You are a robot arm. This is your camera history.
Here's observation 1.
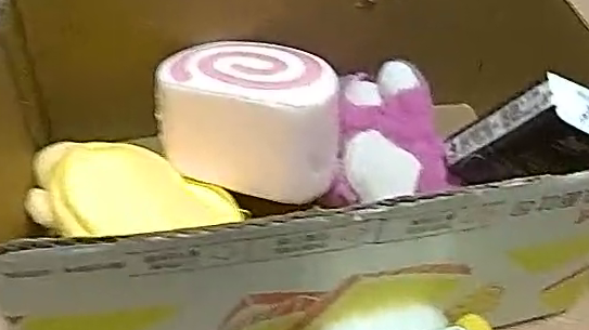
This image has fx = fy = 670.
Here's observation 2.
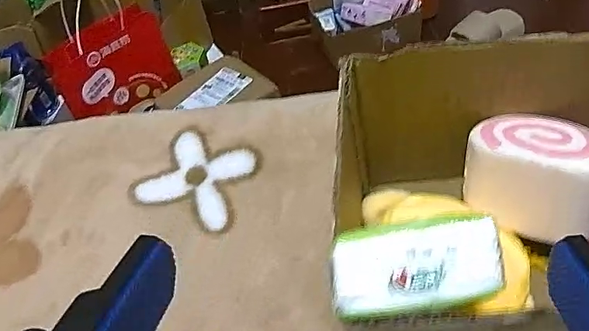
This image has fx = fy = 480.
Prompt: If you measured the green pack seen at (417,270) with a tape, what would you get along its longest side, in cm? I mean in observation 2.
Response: 5.4 centimetres

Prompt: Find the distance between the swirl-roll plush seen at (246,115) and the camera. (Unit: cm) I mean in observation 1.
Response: 27.1 centimetres

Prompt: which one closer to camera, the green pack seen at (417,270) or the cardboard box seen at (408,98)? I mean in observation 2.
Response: the green pack

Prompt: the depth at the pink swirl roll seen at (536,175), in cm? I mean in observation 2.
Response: 22.8 centimetres

